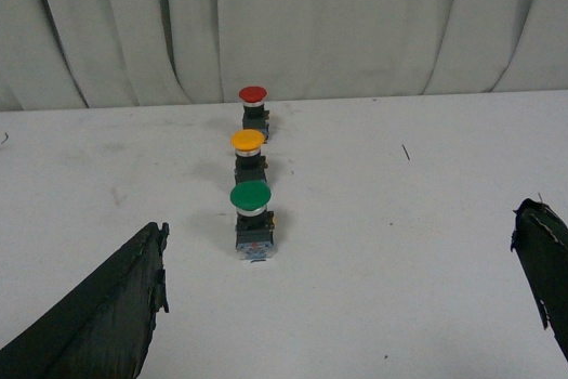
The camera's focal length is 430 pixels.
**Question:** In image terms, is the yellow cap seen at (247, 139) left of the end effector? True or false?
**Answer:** True.

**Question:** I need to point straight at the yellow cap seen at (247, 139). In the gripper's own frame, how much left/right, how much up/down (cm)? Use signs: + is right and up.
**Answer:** (-5.5, -18.3)

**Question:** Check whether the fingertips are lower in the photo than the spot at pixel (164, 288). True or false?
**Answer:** False.

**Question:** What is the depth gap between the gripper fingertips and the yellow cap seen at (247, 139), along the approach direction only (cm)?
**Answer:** 33.5

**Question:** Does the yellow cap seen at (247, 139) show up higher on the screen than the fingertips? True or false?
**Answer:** True.

